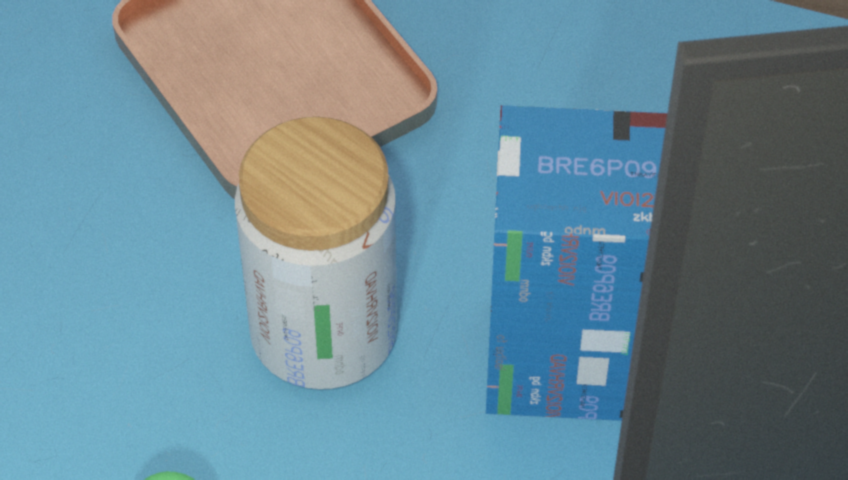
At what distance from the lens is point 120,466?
101.8 cm

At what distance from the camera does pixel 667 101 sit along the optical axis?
45.08 inches

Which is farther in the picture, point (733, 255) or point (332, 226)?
point (332, 226)

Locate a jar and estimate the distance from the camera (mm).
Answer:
(318, 251), 951 mm

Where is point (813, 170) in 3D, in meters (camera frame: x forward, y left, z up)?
(0.617, -0.110, 0.020)

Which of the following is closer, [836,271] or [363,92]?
[836,271]

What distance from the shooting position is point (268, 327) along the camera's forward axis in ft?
3.307

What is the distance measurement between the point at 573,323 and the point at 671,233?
0.334 meters

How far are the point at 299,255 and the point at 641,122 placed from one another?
0.523 feet

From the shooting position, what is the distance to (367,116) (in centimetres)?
113.5

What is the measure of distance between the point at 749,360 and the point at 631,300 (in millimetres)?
251

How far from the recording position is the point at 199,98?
1142mm

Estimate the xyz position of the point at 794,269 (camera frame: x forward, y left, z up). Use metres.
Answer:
(0.658, -0.112, -0.009)

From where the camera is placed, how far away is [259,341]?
1.030 meters

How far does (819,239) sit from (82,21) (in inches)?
24.46

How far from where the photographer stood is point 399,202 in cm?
110.7

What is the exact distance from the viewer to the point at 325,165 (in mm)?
958

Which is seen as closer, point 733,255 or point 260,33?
point 733,255
